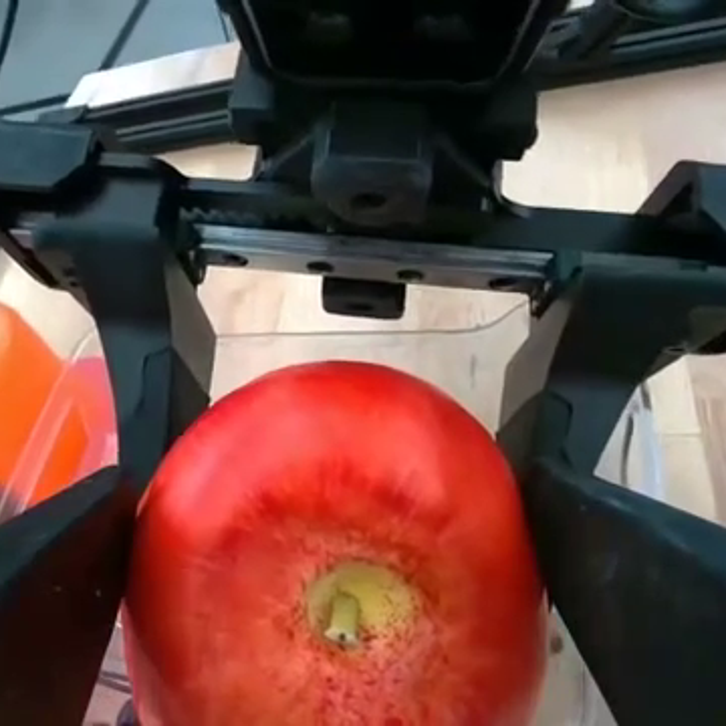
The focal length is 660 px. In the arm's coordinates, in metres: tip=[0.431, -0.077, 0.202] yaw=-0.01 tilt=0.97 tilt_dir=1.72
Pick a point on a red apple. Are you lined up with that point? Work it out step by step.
Red apple: pixel (335, 606)
Where the gripper would land if it went straight down: (328, 483)
Error right in the picture ≈ 0.001 m
Error up in the picture ≈ -0.022 m
Picture right, in the arm's axes = (cos(yaw), sin(yaw)) = (cos(-0.01), sin(-0.01)) = (1.000, -0.010)
Picture up, in the arm's axes = (-sin(yaw), cos(yaw)) = (0.010, 1.000)
Move = error right · picture right + error up · picture up = 0.001 · (1.000, -0.010) + (-0.022) · (0.010, 1.000) = (0.001, -0.022) m
New position = tip + move = (0.431, -0.077) + (0.001, -0.022) = (0.432, -0.099) m
Distance to move = √(0.001² + (-0.022)²) = 0.022 m
Lined up (within 0.02 m)? 0.022 ≥ 0.02, so no
